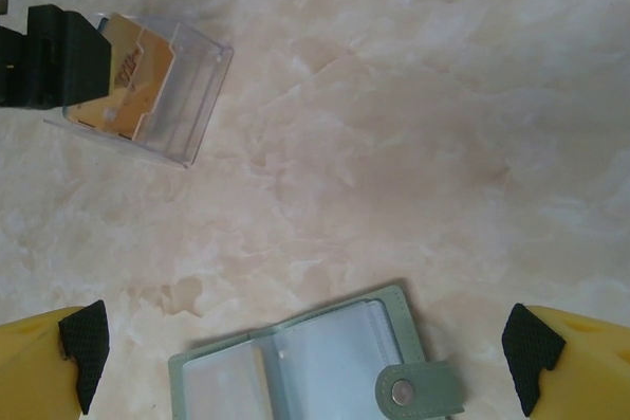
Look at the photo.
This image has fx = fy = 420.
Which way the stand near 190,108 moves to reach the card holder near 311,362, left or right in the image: right.
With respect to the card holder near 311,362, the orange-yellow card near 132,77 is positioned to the left in the frame.
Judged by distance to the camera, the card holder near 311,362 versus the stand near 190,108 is closer.
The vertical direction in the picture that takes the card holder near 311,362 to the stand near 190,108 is up.
